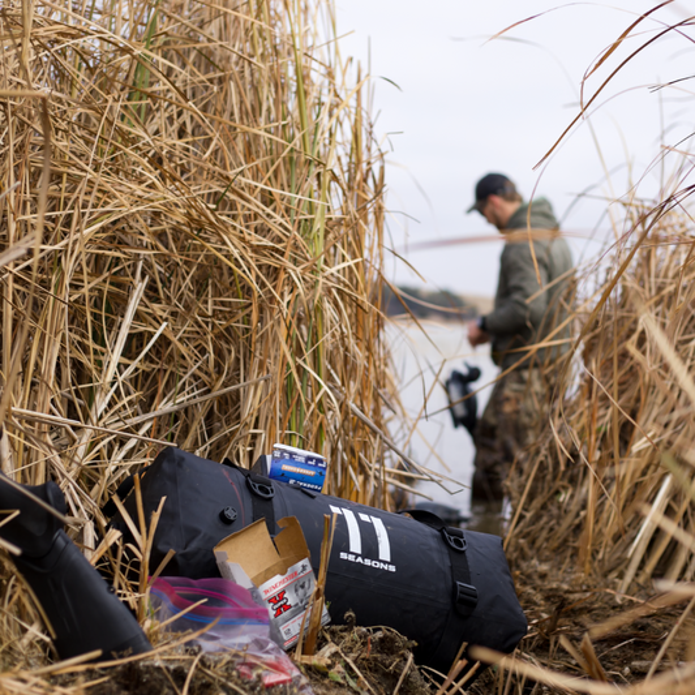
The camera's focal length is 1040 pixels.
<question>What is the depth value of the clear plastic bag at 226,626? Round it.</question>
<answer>Approximately 145cm.</answer>
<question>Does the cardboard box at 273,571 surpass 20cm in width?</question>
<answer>nope</answer>
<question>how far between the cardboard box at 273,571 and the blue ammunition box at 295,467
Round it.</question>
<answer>Roughly 23cm.</answer>
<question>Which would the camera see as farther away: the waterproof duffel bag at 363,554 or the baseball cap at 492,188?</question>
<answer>My answer is the baseball cap.</answer>
